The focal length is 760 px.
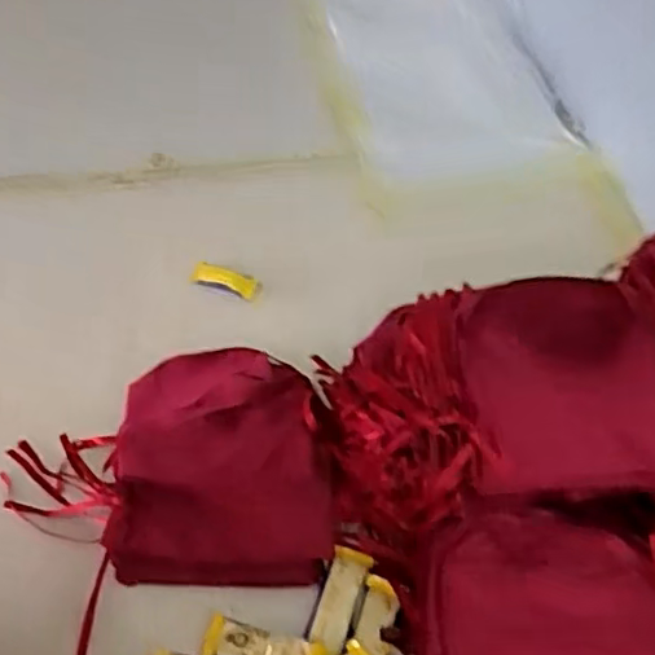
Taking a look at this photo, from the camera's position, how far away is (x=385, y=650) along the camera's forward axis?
0.534 metres

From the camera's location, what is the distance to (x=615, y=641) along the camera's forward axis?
0.509 metres

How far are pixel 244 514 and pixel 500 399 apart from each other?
0.205 metres

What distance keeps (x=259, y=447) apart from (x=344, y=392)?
0.273ft

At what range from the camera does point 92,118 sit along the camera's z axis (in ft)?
4.128

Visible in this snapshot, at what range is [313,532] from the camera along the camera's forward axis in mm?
572

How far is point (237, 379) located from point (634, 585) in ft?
1.050

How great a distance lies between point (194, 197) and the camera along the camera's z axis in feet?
2.579

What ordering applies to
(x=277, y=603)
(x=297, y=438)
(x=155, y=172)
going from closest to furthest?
(x=277, y=603)
(x=297, y=438)
(x=155, y=172)

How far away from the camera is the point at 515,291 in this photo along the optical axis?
0.569m

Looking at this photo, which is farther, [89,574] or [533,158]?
[533,158]

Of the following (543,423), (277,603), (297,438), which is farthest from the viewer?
(297,438)

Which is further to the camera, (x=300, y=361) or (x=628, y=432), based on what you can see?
(x=300, y=361)

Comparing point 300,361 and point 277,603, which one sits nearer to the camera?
point 277,603

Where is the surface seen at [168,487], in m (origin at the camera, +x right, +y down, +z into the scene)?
(-0.121, 0.120, 0.558)

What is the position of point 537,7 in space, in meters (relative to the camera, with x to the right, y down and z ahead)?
(0.317, -0.495, 1.258)

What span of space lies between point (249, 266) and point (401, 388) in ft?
0.822

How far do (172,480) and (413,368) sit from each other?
197 mm

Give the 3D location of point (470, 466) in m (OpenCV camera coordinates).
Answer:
(0.090, 0.092, 0.511)

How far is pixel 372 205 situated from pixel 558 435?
1.145 feet

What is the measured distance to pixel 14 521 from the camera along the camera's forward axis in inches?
22.11

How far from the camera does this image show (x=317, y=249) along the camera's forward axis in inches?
28.19

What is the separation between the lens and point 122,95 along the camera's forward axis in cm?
124.4
